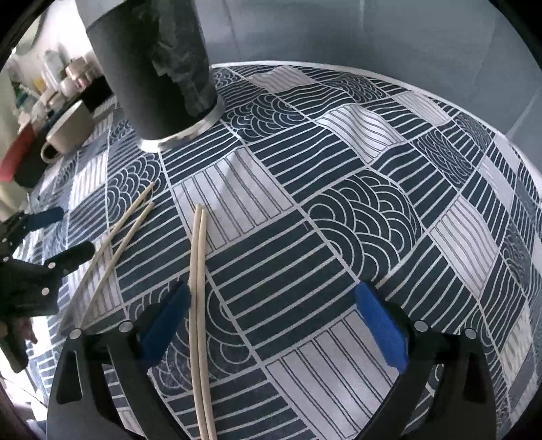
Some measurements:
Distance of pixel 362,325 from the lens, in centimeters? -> 10.3cm
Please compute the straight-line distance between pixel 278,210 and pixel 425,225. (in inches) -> 4.5in
